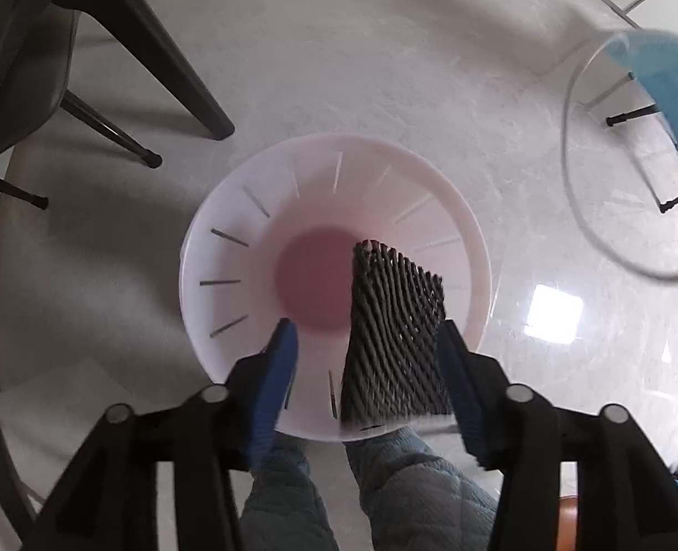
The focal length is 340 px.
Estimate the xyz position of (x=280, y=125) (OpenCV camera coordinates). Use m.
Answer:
(-0.149, -0.364, 0.768)

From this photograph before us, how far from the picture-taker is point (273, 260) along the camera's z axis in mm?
446

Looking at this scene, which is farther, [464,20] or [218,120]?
[464,20]

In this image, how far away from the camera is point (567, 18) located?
827 mm

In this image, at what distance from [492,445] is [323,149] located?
26.3cm

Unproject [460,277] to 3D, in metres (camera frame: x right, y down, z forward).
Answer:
(0.111, 0.003, 0.298)

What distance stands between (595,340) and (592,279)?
207 mm

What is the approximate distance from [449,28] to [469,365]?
1081 millimetres

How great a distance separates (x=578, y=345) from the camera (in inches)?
33.59

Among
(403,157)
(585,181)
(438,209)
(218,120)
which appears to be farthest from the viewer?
(585,181)

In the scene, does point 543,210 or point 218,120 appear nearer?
point 218,120

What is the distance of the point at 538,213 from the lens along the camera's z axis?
826 millimetres

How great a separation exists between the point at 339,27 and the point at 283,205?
72.7 centimetres

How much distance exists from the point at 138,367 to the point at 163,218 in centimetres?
39.2

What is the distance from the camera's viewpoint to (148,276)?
2.483 feet

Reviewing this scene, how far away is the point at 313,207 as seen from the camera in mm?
411

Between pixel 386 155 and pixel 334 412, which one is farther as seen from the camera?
pixel 334 412

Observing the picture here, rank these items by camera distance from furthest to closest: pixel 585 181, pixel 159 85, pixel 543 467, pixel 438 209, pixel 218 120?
pixel 585 181 > pixel 159 85 > pixel 218 120 > pixel 438 209 > pixel 543 467

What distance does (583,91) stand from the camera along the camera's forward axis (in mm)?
838

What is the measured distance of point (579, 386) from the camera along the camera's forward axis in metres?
0.860

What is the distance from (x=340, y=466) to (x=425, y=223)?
74.4 cm

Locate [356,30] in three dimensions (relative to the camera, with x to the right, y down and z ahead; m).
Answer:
(0.038, -0.684, 0.772)

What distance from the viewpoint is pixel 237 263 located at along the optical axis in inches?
14.17
